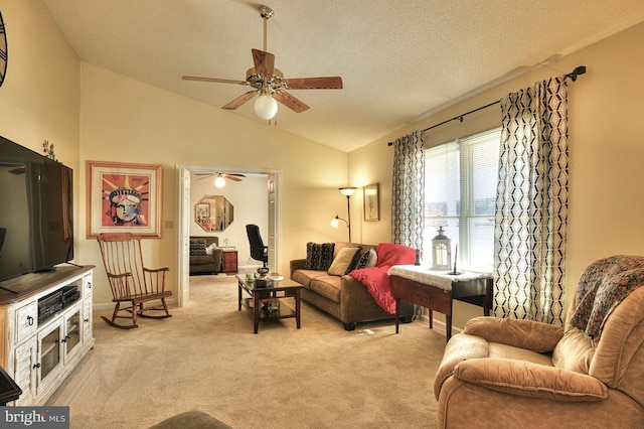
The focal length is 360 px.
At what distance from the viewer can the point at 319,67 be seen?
12.2 feet

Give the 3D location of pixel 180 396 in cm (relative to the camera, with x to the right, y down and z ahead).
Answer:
(-95, 123, 243)

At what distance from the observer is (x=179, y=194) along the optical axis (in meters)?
5.18

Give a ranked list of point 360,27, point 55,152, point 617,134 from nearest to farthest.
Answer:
point 617,134 → point 360,27 → point 55,152

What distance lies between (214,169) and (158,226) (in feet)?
3.76

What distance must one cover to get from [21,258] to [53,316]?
17.9 inches

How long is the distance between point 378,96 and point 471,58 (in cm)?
119

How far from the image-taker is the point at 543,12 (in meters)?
2.32

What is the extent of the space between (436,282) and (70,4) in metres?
4.35

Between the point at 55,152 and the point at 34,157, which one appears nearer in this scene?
the point at 34,157

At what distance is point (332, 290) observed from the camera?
418 cm

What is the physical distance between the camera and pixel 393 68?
338cm

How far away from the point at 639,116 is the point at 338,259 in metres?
3.46

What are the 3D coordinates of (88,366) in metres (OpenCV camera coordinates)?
(-1.91, 1.24, 2.93)

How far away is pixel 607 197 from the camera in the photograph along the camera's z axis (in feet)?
8.04

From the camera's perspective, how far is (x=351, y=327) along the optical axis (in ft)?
12.8

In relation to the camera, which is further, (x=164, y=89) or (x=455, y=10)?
(x=164, y=89)

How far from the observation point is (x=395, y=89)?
12.4 ft

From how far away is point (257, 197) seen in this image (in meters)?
9.49

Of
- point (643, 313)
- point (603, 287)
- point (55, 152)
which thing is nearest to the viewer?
point (643, 313)

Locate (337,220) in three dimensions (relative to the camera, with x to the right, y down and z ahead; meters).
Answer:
(0.26, 0.09, 5.88)

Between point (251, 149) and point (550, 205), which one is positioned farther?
point (251, 149)

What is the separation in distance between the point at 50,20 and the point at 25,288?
10.1ft
